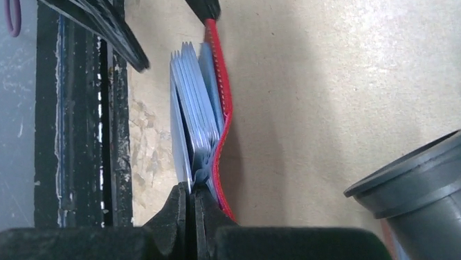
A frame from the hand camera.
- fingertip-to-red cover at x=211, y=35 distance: 8.5 centimetres
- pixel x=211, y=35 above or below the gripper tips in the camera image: above
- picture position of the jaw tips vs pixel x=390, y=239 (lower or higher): higher
